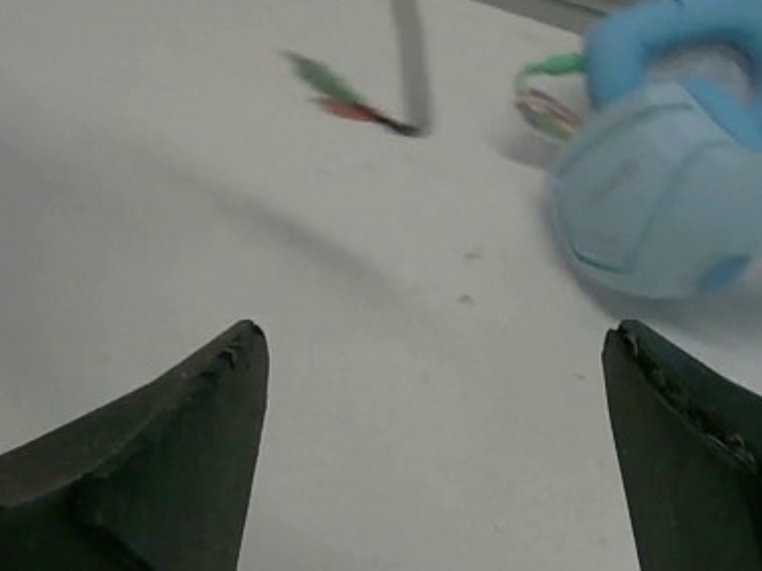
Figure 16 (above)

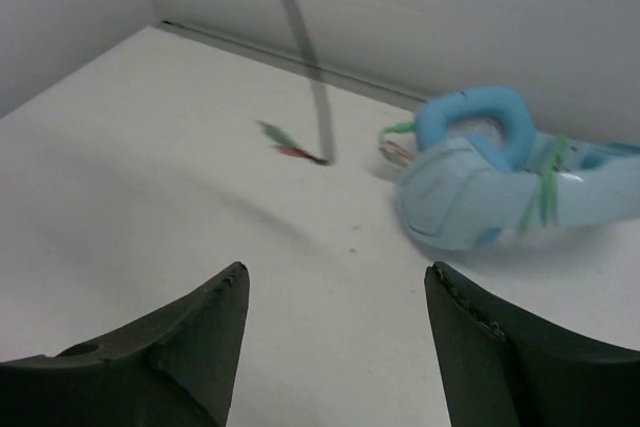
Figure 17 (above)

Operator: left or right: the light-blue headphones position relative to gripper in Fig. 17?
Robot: right
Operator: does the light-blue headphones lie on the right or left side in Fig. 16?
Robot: right
